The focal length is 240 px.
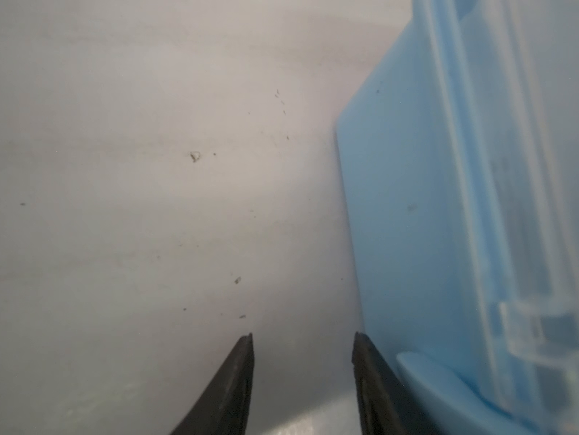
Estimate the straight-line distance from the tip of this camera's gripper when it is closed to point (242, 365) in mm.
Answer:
26

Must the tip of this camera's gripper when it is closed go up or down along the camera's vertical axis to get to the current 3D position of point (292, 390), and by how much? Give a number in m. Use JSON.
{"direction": "down", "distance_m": 0.021}

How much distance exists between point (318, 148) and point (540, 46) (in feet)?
0.279

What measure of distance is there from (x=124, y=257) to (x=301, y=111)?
97 mm

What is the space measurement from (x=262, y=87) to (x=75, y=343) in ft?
0.392

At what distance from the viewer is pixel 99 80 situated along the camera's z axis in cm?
10.1

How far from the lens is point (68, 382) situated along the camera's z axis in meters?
0.088

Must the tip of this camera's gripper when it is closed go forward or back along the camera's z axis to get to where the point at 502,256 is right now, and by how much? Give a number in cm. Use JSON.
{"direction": "back", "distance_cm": 4.5}

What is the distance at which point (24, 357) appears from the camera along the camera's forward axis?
8.6 centimetres

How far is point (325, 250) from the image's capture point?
11.7cm

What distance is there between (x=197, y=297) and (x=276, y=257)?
0.035 meters

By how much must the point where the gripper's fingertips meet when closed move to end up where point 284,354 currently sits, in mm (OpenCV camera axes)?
(-7, 7, 12)

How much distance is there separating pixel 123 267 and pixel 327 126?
0.106 m

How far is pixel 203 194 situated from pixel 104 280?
0.045 meters

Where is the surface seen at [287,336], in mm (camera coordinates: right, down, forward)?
(0, 49, 108)

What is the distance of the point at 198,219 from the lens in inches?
4.10

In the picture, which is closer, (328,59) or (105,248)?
(105,248)

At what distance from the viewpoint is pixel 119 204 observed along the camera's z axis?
0.320 feet

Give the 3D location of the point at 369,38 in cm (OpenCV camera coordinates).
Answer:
(4.8, -10.0, 14.0)

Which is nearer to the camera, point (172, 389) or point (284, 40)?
point (172, 389)

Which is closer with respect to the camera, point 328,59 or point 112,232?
point 112,232

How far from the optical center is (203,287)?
0.334ft

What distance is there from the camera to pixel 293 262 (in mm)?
112

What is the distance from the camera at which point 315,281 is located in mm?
114

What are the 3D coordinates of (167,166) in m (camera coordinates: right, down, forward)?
(-0.050, -0.020, 0.103)
